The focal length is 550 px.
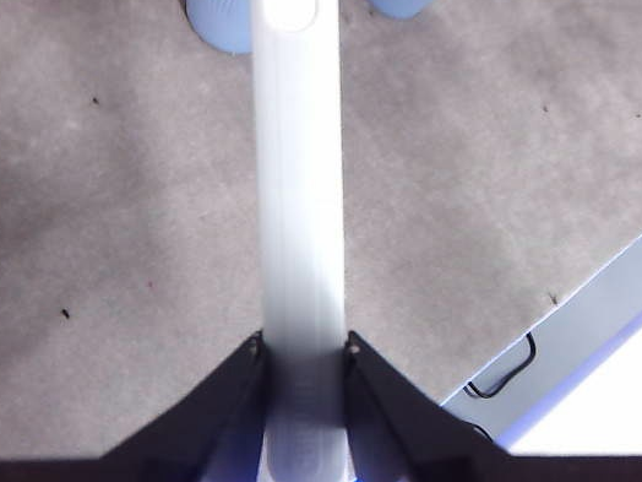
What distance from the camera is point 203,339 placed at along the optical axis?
0.976 feet

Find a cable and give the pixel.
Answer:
[529, 358]

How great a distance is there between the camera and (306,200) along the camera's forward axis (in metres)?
0.11

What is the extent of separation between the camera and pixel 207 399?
0.10m

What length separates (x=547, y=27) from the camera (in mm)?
501

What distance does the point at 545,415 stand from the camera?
37.1cm

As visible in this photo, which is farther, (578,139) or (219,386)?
(578,139)

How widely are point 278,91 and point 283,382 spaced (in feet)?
0.20

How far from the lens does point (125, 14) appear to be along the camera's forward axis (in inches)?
13.30

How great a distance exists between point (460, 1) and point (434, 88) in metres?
0.10

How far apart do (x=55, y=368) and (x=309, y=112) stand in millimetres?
215

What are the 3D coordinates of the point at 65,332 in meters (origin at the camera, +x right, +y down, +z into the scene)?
(-0.125, 0.045, 0.271)

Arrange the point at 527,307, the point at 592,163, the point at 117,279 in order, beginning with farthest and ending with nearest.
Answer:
1. the point at 592,163
2. the point at 527,307
3. the point at 117,279

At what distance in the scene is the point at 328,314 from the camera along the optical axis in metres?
0.12

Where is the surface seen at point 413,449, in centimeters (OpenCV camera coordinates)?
(1.3, 3.0, 8.1)

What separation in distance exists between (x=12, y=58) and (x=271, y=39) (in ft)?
0.83

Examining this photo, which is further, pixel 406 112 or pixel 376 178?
pixel 406 112

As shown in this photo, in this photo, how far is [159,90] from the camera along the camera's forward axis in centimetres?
33.1
